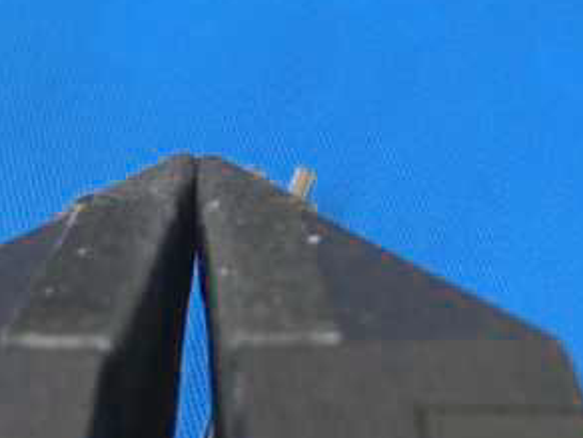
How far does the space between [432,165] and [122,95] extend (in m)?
0.076

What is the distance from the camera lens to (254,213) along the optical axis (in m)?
0.121

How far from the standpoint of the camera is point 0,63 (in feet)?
0.983

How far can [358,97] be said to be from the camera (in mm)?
321

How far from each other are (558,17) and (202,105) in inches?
4.44

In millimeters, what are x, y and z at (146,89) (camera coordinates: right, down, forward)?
(-34, -31, 306)

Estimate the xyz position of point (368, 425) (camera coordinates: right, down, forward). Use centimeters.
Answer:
(0.4, 1.2, 7.4)

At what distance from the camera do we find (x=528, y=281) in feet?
0.977

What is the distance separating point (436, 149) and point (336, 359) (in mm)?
240

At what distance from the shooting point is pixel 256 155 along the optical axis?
0.302 meters

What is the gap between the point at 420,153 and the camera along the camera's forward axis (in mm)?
315

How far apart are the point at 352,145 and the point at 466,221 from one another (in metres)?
0.032

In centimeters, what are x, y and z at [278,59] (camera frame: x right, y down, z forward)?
(-0.3, -4.0, 32.3)

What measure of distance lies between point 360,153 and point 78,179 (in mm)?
69

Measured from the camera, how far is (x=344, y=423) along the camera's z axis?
7.5cm

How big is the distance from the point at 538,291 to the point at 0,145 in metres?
0.124

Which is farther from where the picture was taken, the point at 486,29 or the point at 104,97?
the point at 486,29

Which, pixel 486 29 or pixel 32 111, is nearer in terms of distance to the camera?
pixel 32 111

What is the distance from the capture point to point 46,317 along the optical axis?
0.088 meters

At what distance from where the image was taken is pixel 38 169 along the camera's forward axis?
283mm
